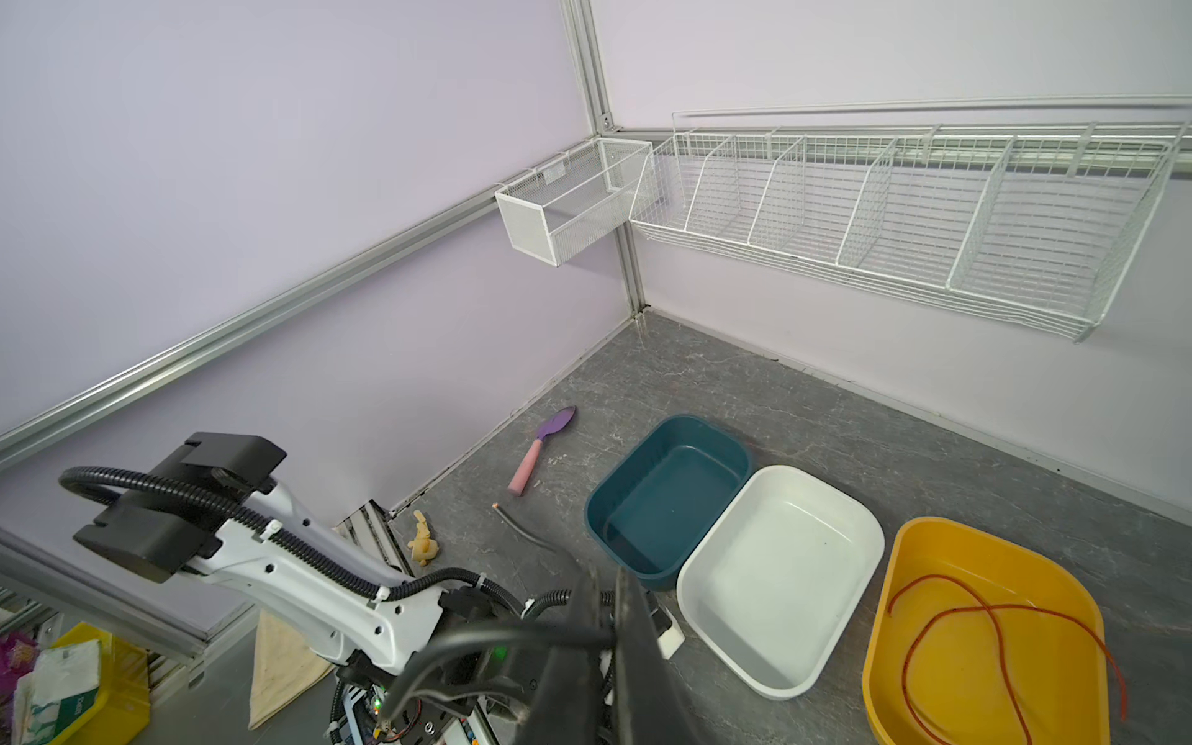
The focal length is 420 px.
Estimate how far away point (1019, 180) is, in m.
0.46
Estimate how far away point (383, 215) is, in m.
0.65
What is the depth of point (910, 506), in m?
0.57
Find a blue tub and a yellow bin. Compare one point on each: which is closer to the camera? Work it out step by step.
Blue tub: pixel (664, 495), depth ~ 66.3 cm
Yellow bin: pixel (1053, 655), depth ~ 42.5 cm
Compare the depths: 42.5 < 66.3
Closer: yellow bin
